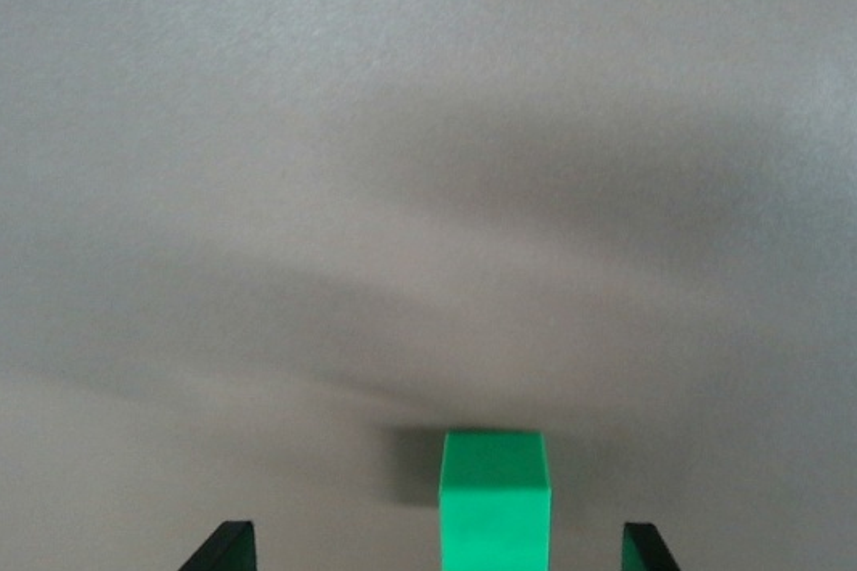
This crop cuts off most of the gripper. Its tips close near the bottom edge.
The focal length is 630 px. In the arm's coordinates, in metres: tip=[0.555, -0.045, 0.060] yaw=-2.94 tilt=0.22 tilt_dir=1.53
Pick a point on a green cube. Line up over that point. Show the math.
Green cube: at (494, 488)
Going straight down, the gripper lands at: (447, 515)
Offset right in the picture ≈ 0.013 m
Offset up in the picture ≈ 0.009 m
Picture right, in the arm's axes = (cos(yaw), sin(yaw)) = (cos(-2.94), sin(-2.94)) = (-0.980, -0.200)
Picture up, in the arm's axes = (-sin(yaw), cos(yaw)) = (0.200, -0.980)
Move = offset right × picture right + offset up × picture up = 0.013 × (-0.980, -0.200) + 0.009 × (0.200, -0.980) = (-0.011, -0.011) m
Goal = tip + move = (0.555, -0.045) + (-0.011, -0.011) = (0.544, -0.056) m
Length of the move = √((-0.011)² + (-0.011)²) = 0.016 m
Lined up already (within 0.02 m)? 0.016 < 0.02, so yes
